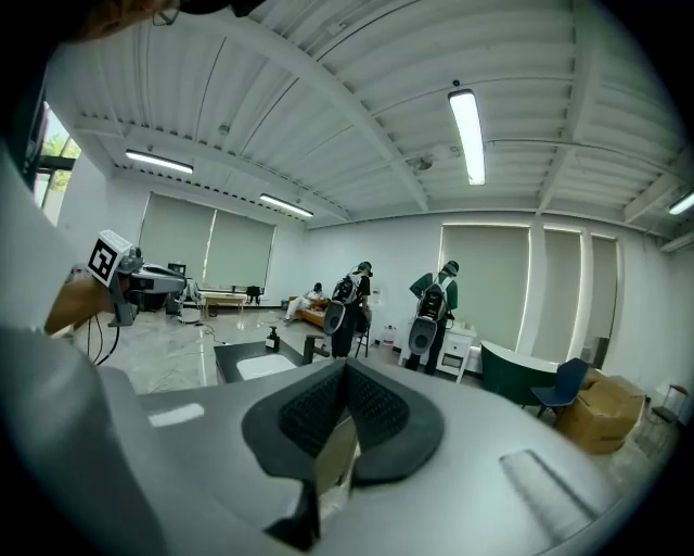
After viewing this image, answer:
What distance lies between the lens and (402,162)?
1.89 m

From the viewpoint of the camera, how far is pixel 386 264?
143.81 inches

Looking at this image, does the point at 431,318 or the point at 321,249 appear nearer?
the point at 431,318

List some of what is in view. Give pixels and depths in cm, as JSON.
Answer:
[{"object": "counter", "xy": [233, 353], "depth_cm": 86.2}]

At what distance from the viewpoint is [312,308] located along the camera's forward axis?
14.101ft

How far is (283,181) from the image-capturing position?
109.54 inches

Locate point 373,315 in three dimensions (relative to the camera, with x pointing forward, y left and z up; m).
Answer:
(3.678, -0.636, -0.888)

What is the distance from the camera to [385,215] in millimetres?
3561

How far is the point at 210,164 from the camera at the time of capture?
2224mm

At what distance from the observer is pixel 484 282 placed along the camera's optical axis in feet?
7.96

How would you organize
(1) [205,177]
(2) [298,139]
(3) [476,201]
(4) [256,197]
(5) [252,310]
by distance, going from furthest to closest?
(5) [252,310]
(4) [256,197]
(1) [205,177]
(3) [476,201]
(2) [298,139]

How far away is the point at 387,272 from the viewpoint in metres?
3.60

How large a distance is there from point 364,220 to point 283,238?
2.78 meters

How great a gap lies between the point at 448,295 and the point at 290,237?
499.4 centimetres

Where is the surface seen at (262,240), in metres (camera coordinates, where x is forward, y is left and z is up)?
(4.787, 2.605, 1.139)

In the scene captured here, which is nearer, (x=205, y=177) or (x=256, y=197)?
(x=205, y=177)

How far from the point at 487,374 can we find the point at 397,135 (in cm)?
347.1

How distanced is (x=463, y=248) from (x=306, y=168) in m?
3.21
